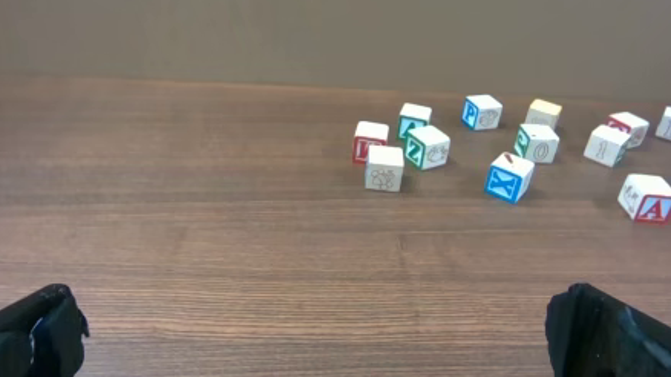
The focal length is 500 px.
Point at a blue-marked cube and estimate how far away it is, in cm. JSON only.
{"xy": [510, 172], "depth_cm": 42.8}
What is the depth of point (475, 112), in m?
0.545
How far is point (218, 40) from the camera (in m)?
0.594
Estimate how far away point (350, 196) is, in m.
0.429
